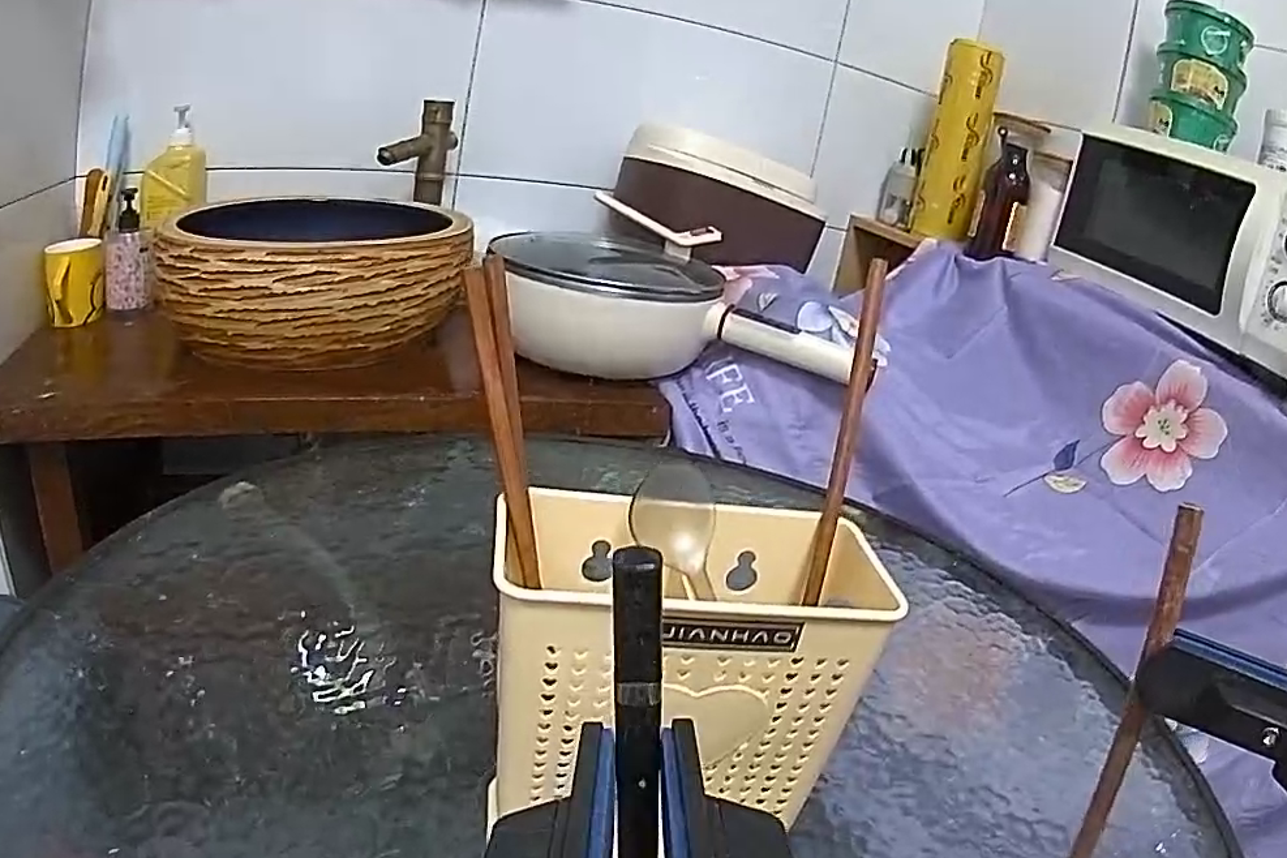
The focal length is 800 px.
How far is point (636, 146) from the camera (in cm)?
102.9
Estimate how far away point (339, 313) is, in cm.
74.3
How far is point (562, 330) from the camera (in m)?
0.83
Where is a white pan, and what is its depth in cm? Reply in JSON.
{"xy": [612, 307], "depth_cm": 81.0}
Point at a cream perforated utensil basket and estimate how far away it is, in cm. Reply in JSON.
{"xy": [703, 672], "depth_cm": 27.2}
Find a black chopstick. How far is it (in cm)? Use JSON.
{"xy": [638, 652], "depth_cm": 11.3}
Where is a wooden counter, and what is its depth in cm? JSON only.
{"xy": [227, 391], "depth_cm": 72.0}
